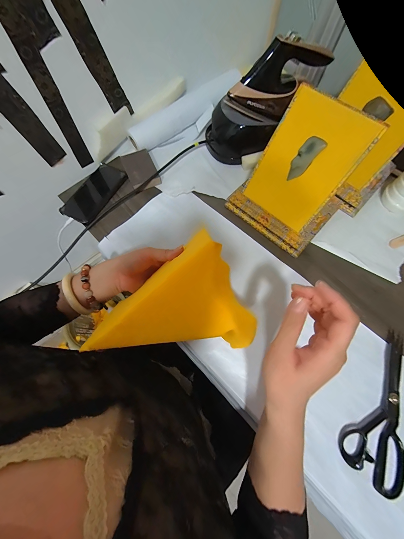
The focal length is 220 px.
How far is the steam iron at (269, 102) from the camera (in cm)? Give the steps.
Edges: (308, 43), (217, 161)
Actual span across the view ≈ 33.1 cm
Apparent span = √((308 - 217)² + (161 - 43)²) = 149 px
Distance = focal length · actual span / apparent span = 220 · 33.1 / 149 = 48.9 cm
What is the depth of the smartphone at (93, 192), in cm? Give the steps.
Edges: (117, 168), (72, 219)
Actual span across the view ≈ 16.3 cm
Apparent span = √((117 - 72)² + (219 - 168)²) = 68 px
Distance = focal length · actual span / apparent span = 220 · 16.3 / 68 = 52.7 cm
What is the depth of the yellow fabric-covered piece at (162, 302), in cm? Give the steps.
Edges: (88, 337), (254, 337)
Actual span across the view ≈ 19.1 cm
Apparent span = 254 - 88 = 166 px
Distance = focal length · actual span / apparent span = 220 · 19.1 / 166 = 25.3 cm
